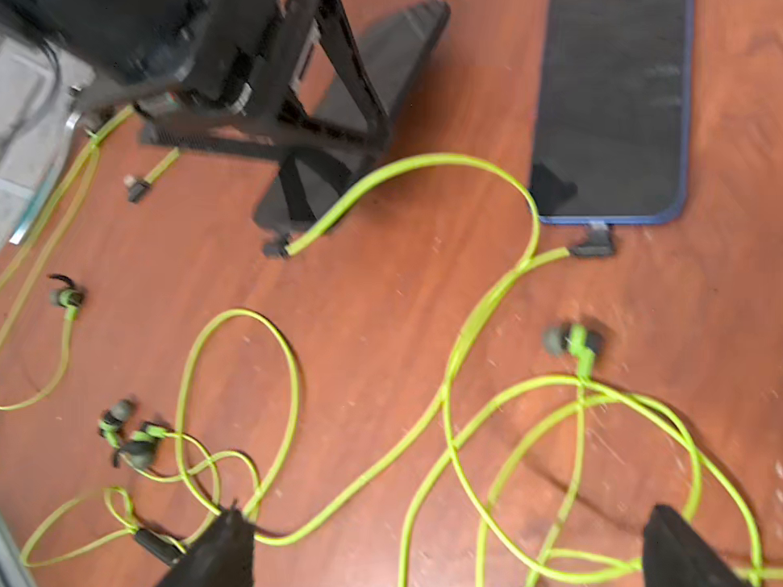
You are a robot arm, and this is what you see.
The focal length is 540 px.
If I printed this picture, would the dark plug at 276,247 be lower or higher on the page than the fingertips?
higher
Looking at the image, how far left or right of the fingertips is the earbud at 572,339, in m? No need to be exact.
right: 0.05 m
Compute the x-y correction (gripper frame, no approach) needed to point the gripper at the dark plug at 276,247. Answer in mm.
left: 98 mm, then down: 54 mm
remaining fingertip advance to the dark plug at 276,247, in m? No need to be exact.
0.20 m
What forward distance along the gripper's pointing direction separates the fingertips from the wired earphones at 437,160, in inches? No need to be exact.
9 in
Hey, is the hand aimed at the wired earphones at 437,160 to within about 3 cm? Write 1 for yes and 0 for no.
1
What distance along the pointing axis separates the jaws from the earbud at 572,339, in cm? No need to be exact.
12 cm
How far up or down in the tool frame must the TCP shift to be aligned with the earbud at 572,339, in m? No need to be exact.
down: 0.05 m
